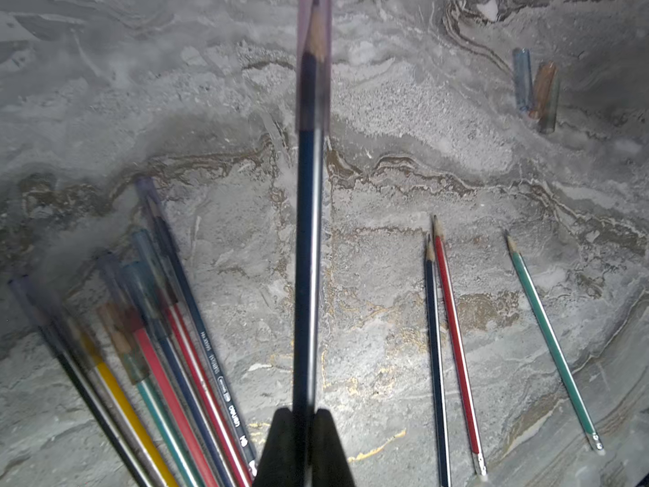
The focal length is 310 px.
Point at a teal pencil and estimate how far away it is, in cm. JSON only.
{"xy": [547, 331], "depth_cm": 24.3}
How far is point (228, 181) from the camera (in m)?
0.20
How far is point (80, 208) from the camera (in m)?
0.18
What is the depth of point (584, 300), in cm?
26.2
